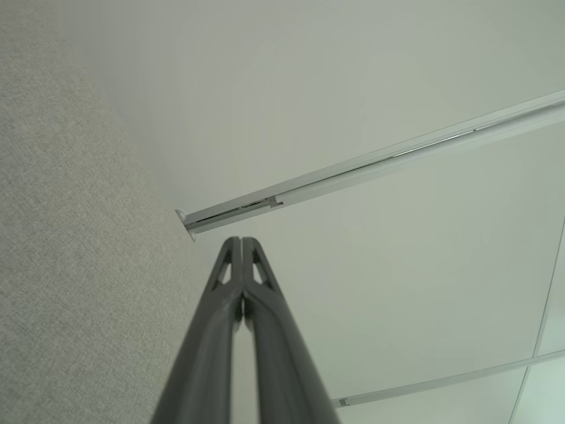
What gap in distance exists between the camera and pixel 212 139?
0.675 metres

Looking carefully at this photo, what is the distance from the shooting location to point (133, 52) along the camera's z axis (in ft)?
1.857

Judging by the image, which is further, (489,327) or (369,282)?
(489,327)

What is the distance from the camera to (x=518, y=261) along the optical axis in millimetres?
986

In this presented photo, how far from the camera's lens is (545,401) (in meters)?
1.381

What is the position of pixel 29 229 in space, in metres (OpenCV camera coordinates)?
(-0.165, 0.011, 0.168)

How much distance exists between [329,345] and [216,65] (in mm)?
994

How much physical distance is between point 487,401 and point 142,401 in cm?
170.6

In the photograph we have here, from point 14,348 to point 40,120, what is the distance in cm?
17.7

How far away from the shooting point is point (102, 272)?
0.716 feet

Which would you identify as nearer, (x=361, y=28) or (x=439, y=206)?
(x=361, y=28)

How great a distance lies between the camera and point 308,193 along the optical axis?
0.780m

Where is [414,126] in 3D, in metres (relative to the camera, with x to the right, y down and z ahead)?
(0.313, -0.203, 0.734)

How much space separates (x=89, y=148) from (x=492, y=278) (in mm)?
1190

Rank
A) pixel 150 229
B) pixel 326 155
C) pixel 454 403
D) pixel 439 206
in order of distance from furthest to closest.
pixel 454 403 → pixel 439 206 → pixel 326 155 → pixel 150 229

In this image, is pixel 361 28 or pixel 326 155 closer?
pixel 361 28

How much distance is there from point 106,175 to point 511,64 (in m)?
0.857

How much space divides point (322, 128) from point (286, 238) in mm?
311

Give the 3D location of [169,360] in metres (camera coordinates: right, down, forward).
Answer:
(-0.110, 0.145, 0.263)

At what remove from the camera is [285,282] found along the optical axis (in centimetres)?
91.2

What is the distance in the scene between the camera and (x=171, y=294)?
0.314 metres

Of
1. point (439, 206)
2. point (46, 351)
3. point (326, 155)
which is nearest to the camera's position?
point (46, 351)

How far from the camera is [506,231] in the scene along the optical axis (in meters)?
0.919
